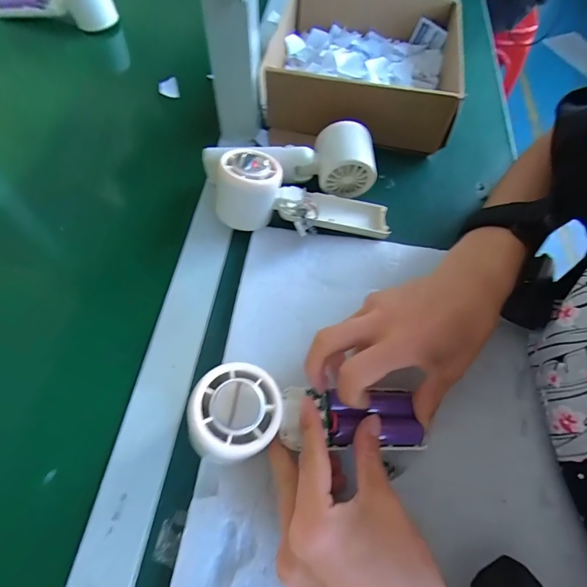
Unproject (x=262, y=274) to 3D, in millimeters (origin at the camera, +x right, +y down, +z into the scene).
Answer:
(-27, -17, 332)

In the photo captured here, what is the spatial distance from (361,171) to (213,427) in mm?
264

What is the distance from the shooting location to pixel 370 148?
37.0 cm

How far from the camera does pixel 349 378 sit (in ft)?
0.753

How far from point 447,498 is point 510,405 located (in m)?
0.086

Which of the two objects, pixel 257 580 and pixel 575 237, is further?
pixel 575 237

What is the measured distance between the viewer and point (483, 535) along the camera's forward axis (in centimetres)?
25.7

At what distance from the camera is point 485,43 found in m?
0.649

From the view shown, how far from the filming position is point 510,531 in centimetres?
25.5

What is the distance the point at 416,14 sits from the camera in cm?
51.7

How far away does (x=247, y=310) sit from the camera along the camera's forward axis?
1.043ft

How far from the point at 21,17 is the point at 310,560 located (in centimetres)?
73.2

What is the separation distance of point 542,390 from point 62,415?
2.143ft

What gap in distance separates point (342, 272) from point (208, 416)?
0.580 feet

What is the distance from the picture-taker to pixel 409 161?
421 millimetres

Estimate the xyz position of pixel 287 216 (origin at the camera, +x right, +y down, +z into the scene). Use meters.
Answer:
(-0.006, -0.071, 0.344)

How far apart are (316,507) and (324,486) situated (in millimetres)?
14

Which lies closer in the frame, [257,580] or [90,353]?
[257,580]

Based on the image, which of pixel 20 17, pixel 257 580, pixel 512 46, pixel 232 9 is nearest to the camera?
pixel 257 580

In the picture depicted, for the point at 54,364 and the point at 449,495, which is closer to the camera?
the point at 449,495

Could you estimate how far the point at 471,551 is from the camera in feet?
0.831

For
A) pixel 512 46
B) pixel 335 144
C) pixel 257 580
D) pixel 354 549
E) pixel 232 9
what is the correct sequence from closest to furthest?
1. pixel 354 549
2. pixel 257 580
3. pixel 232 9
4. pixel 335 144
5. pixel 512 46

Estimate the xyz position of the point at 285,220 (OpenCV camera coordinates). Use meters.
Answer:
(-0.008, -0.069, 0.351)
